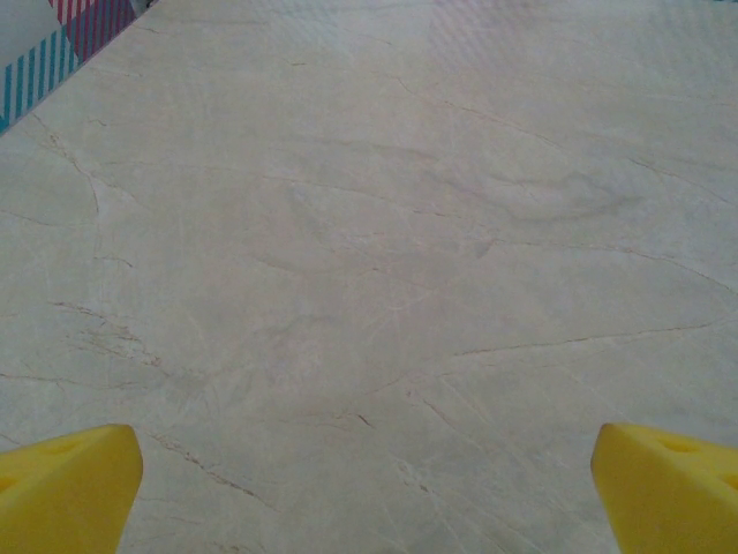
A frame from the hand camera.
**Question:** Depth of the spot at (50,68) from the viewer?
**Answer:** It's about 33.6 cm away.

**Question:** Not the pixel distance, the real one: how far is the spot at (50,68) from the spot at (159,87)?
**Answer:** Roughly 13.8 cm in a straight line.

**Question:** I want to know how far the spot at (420,328) is from the spot at (255,98).
**Answer:** They're about 17.5 cm apart.

**Question:** How far away does the spot at (159,87) sit from the point where this was shot?
**Answer:** That's 26.9 cm.

**Question:** closer one? the spot at (654,306) / the spot at (255,98)
**Answer:** That would be the spot at (654,306).

**Question:** Length of the straight line joining the spot at (654,306) and the spot at (337,443)?
**Answer:** My estimate is 13.2 cm.

